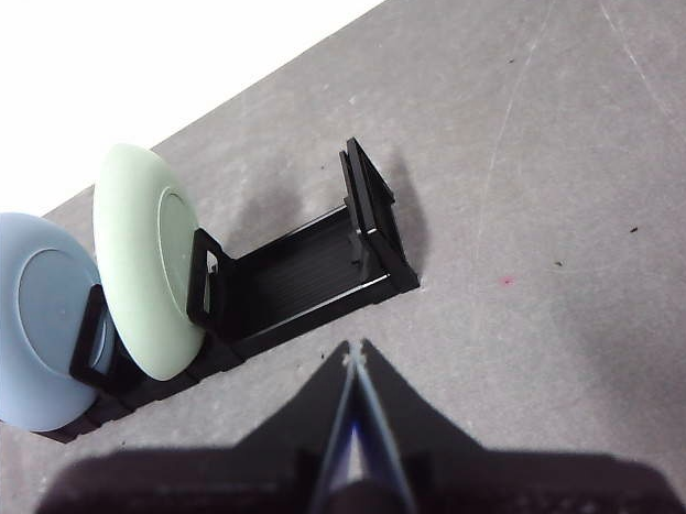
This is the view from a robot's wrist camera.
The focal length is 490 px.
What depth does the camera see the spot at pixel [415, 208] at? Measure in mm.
450
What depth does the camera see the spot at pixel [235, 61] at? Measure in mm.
750
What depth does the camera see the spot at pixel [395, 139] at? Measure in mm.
520
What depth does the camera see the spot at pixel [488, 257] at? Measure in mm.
381
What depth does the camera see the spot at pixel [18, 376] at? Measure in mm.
389
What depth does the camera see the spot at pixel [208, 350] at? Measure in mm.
439
